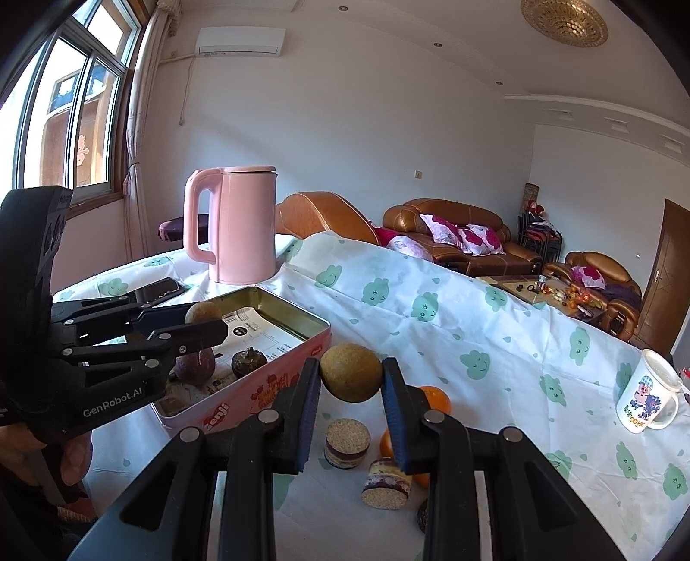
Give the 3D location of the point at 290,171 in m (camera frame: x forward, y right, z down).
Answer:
(2.241, -0.546, -1.182)

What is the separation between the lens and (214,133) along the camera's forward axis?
1789 mm

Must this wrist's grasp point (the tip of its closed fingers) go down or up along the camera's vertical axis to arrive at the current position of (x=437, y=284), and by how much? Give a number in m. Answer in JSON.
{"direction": "up", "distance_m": 0.059}

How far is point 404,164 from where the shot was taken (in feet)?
8.653

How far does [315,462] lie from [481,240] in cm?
301.1

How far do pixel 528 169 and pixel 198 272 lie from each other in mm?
4991

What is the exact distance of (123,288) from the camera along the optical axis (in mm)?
352

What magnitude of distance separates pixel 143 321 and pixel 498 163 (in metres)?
4.291

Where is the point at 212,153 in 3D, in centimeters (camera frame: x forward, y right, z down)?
(186.3, -120.1, -127.1)

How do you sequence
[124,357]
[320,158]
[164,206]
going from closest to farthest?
[124,357], [164,206], [320,158]

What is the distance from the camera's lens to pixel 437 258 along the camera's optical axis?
205.0 centimetres

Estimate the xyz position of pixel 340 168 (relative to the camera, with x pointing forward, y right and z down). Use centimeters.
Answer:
(241.1, -7.8, -127.3)

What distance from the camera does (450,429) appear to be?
2.61 inches

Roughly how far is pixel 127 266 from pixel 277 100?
228.7 cm

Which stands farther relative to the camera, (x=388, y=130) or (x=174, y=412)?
(x=388, y=130)

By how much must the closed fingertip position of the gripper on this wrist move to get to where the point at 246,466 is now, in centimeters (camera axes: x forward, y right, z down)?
(-7.7, -2.6, 0.5)

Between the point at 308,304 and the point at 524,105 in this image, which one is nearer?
the point at 308,304

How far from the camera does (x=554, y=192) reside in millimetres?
3101

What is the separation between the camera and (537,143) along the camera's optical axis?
3126 millimetres

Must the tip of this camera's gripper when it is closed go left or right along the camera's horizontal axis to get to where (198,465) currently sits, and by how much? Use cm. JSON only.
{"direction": "left", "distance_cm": 4.1}

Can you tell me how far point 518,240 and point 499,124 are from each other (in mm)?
1856

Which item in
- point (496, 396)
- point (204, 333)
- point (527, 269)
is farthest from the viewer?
point (527, 269)

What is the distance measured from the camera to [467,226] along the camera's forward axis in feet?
9.272

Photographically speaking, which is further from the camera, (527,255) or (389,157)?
(527,255)

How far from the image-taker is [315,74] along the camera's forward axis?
186.4 centimetres

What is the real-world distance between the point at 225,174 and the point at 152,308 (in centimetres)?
32.5

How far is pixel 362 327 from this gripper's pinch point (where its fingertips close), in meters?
0.246
